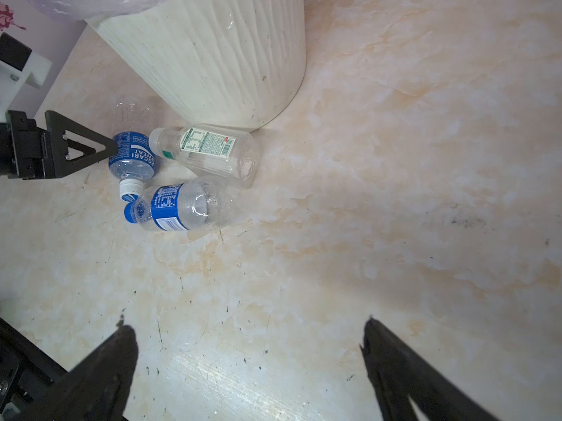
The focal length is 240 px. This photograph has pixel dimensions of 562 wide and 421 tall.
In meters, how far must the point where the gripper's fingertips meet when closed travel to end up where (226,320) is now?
0.194

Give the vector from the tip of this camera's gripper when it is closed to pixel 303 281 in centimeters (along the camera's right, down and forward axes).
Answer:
(3.6, 2.6, 17.0)

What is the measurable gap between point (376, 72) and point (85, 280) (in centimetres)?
49.7

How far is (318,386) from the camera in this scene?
236 millimetres

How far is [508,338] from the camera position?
225 millimetres

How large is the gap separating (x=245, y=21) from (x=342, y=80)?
0.170 meters

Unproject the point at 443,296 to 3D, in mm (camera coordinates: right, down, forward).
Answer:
(145, 73, 240)

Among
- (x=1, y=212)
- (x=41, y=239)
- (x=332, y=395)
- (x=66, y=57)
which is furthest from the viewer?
(x=66, y=57)

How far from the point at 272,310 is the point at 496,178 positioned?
0.836 ft

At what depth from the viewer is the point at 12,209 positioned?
407 millimetres

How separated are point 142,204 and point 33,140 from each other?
0.124 m

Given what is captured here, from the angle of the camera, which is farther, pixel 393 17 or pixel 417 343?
pixel 393 17

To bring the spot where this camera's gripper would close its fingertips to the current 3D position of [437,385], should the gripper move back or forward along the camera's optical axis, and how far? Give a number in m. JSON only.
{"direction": "back", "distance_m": 0.026}

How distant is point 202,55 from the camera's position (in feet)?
0.688

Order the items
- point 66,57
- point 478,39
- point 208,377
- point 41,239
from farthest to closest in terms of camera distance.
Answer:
point 66,57 → point 41,239 → point 478,39 → point 208,377

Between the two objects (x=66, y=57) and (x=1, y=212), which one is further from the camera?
(x=66, y=57)

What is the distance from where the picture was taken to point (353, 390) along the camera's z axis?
9.11 inches

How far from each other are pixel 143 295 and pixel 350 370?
0.256 meters

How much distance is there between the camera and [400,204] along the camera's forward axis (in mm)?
270

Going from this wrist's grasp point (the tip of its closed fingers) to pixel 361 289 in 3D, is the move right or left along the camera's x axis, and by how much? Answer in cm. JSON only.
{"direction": "right", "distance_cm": 9.3}

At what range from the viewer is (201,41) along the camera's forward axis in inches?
7.75

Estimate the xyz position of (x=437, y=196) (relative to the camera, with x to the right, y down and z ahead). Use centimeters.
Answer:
(15.7, -1.4, 26.5)

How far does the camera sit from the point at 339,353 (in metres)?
0.242

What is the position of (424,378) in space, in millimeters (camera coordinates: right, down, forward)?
(38, 42, 71)

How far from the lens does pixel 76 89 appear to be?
0.475 metres

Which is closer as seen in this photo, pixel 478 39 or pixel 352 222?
pixel 352 222

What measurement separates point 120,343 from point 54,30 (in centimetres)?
87.4
